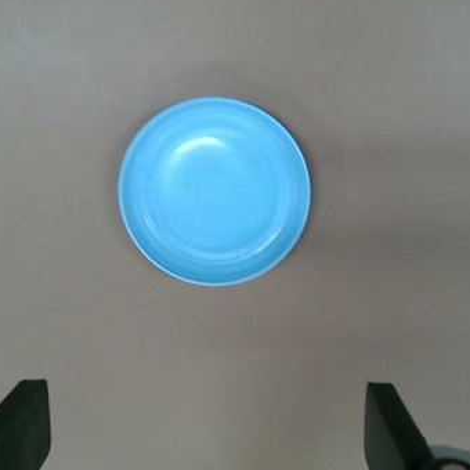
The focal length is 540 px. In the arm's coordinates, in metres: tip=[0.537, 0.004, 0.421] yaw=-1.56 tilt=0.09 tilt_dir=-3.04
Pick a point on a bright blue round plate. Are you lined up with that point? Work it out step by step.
Bright blue round plate: pixel (213, 173)
Where the gripper would land: (228, 199)
Offset right in the picture ≈ -0.016 m
Offset up in the picture ≈ 0.029 m
Picture right, in the arm's axes = (cos(yaw), sin(yaw)) = (cos(-1.56), sin(-1.56)) = (0.011, -1.000)
Picture up, in the arm's axes = (-sin(yaw), cos(yaw)) = (1.000, 0.011)
Move = offset right * picture right + offset up * picture up = -0.016 * (0.011, -1.000) + 0.029 * (1.000, 0.011) = (0.029, 0.016) m
Target = tip + move = (0.537, 0.004) + (0.029, 0.016) = (0.566, 0.020) m
Distance to move = sqrt(0.029^2 + 0.016^2) = 0.033 m
Lined up (within 0.02 m)? 0.033 >= 0.02, so no
